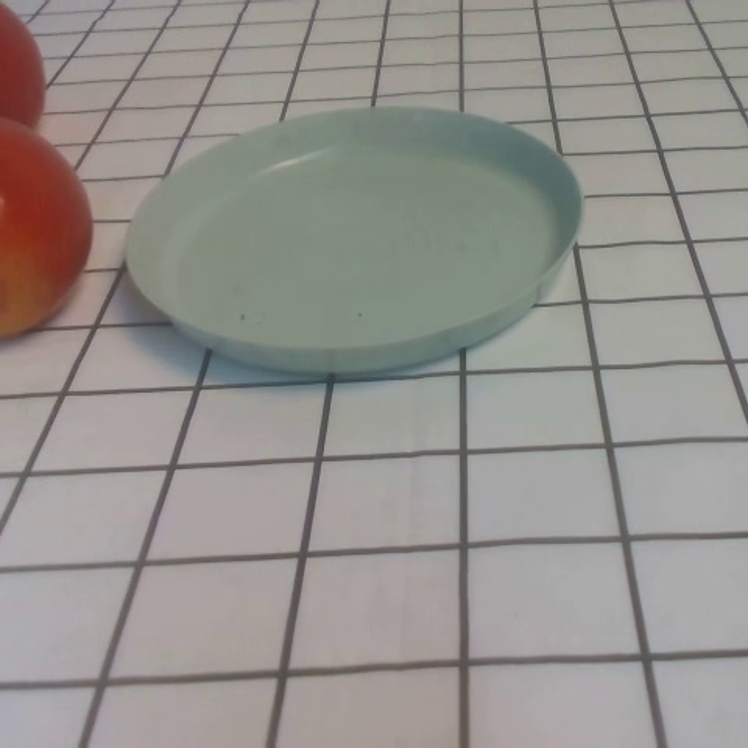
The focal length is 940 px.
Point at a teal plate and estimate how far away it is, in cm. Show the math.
Position in the image: (351, 232)
Opposite edges: (132, 279), (581, 204)
Size in pixels = √((581 - 132)² + (279 - 204)²) = 455 px
Actual size ≈ 19.2 cm
Distance = focal length · actual size / size in pixels = 940 · 19.2 / 455 = 39.7 cm
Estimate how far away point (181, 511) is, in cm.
31.3
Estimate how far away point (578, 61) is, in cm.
56.6
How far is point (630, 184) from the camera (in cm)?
46.1
